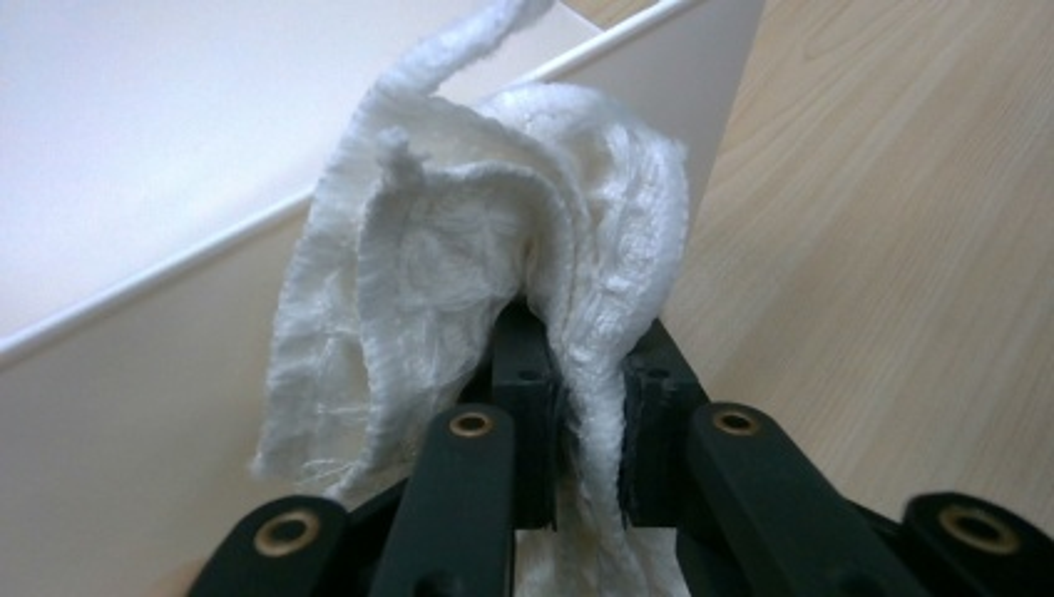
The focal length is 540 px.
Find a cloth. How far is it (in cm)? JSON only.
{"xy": [498, 287], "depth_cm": 9.2}
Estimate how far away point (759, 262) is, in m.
0.236
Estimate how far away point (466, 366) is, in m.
0.091
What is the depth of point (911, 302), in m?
0.218
